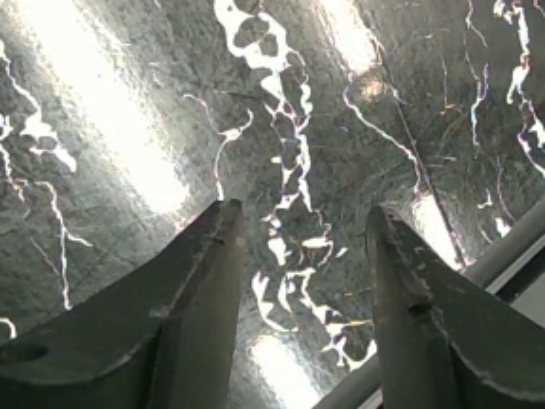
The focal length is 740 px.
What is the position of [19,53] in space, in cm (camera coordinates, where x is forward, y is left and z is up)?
(26.1, 8.9, 5.3)

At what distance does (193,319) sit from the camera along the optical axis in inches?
3.56

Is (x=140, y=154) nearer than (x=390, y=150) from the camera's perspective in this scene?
Yes

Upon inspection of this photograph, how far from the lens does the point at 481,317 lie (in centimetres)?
8.9

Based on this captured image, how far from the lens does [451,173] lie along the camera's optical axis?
37.9 cm

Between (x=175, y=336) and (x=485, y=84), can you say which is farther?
(x=485, y=84)

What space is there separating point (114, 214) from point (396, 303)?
21.3 cm

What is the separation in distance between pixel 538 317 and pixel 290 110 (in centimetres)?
22.4

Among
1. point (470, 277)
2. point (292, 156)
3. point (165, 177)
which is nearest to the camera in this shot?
point (165, 177)

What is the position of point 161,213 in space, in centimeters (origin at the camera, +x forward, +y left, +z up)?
(30.7, 4.5, -0.3)

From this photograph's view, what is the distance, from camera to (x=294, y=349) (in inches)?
14.25

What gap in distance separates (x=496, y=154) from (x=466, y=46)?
0.216 ft

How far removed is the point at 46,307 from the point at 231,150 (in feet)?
0.313

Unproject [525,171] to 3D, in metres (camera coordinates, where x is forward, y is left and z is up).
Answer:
(0.407, -0.142, 0.019)

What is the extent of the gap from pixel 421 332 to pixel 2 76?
217 mm

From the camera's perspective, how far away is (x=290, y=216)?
13.31 inches

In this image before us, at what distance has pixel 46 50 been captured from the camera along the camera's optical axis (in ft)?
0.869

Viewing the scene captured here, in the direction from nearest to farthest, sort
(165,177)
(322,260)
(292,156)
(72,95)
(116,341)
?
(116,341)
(72,95)
(165,177)
(292,156)
(322,260)

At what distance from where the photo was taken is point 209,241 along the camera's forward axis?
118 mm

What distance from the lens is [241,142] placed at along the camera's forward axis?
0.315m

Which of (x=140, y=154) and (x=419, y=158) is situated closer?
(x=140, y=154)

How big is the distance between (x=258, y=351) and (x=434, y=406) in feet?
0.951

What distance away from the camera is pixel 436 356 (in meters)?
0.076
